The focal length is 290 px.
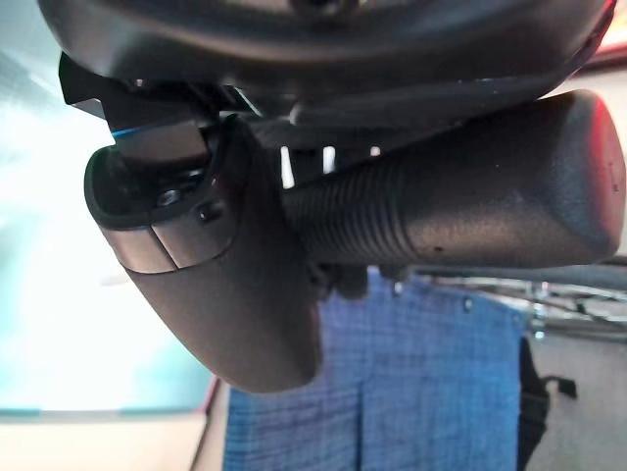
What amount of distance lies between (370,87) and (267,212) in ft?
0.107

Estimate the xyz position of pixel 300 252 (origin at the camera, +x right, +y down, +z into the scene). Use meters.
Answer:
(-0.003, 0.002, 0.080)

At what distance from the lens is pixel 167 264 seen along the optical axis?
0.194 feet

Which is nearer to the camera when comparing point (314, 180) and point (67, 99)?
point (67, 99)

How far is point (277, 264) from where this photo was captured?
2.78 inches

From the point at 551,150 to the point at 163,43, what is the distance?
0.203 ft

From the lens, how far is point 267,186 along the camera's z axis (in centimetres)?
6.8

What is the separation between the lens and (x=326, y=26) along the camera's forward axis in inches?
1.60

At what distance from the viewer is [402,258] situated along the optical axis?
7.1cm

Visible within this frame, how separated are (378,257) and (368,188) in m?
0.017

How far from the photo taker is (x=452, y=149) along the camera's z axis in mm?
60

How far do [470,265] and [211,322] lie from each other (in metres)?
0.061

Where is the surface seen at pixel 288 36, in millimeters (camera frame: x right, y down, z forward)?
(-3, -29, 41)

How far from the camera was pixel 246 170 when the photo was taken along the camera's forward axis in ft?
0.199

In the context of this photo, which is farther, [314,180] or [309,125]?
[314,180]

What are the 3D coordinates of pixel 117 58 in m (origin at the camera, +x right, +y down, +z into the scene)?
(-0.030, -0.028, 0.045)

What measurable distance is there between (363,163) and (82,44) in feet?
0.190

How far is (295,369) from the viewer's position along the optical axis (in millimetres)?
90

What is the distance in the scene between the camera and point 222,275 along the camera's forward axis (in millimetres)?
62

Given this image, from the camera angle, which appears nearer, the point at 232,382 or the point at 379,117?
the point at 379,117
